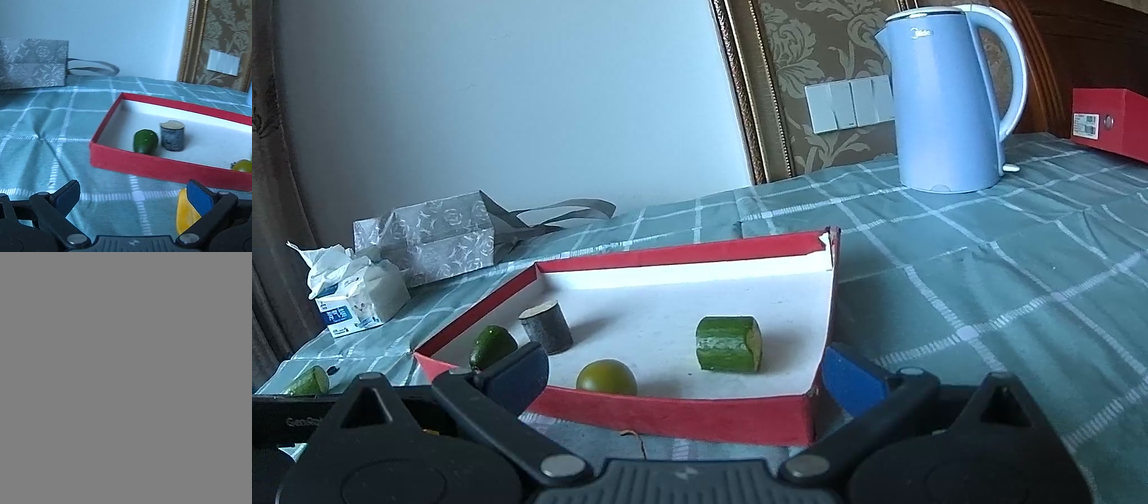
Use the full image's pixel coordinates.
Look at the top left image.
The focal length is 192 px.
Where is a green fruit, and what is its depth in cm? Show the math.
Position in the image: (145, 141)
Edge pixels: (133, 140), (157, 143)
Size in pixels = sqrt((157 - 133)^2 + (143 - 140)^2) = 24 px
True size: about 3.1 cm
Distance from the camera = focal length * true size / size in pixels = 192 * 3.1 / 24 = 24.8 cm
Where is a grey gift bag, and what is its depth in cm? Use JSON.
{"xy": [28, 63], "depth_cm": 39.7}
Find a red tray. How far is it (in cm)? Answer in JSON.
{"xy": [187, 168], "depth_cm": 20.0}
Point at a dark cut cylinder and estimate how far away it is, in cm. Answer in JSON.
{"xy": [172, 136], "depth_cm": 25.7}
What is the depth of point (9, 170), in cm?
19.1
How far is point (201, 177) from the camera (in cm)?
20.6
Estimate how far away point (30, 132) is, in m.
0.261
